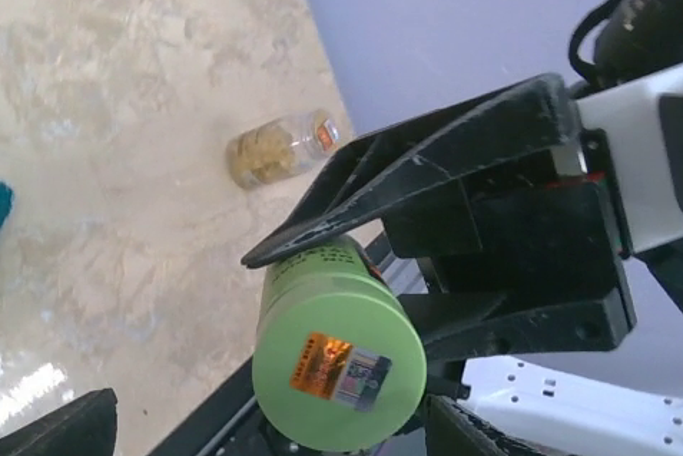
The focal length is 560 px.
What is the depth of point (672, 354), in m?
0.67
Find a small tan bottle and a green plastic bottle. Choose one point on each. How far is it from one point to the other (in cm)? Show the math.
Small tan bottle: at (287, 146), depth ≈ 46.0 cm
Green plastic bottle: at (338, 366), depth ≈ 15.7 cm
Offset across the image ≈ 15.1 cm
Depth offset = 46.0 - 15.7 = 30.3 cm
Straight-line distance = √(offset across the image² + depth offset²) = √(15.1² + 30.3²) = 33.9 cm
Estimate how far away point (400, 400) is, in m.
0.16
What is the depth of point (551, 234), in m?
0.21
